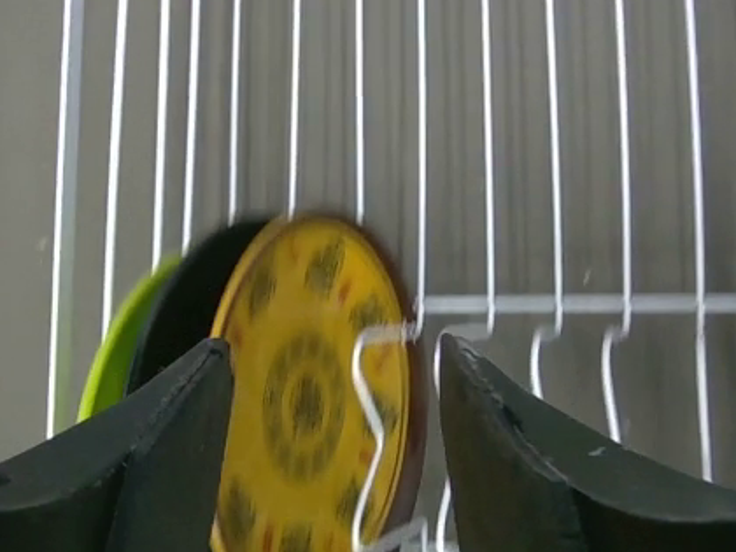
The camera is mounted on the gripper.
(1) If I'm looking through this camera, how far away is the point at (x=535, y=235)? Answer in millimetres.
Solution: ~337 mm
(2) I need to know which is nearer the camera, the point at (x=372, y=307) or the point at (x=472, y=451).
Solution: the point at (x=472, y=451)
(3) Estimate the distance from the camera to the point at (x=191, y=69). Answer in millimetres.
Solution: ~354 mm
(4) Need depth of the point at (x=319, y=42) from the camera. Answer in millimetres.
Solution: ~351 mm
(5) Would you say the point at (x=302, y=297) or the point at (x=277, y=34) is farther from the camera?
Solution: the point at (x=277, y=34)
